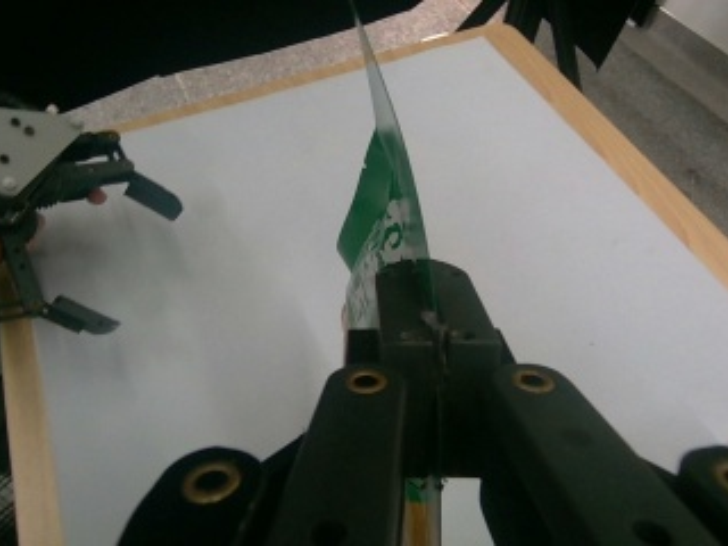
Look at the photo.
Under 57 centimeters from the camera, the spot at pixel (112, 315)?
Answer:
Yes.
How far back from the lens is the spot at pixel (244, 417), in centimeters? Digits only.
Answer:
33.7
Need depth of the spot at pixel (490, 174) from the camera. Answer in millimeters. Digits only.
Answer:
448
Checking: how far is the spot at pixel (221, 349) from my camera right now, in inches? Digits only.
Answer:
14.2
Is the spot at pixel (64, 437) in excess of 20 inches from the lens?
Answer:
No.
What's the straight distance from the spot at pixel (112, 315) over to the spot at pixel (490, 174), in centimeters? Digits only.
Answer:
33.6
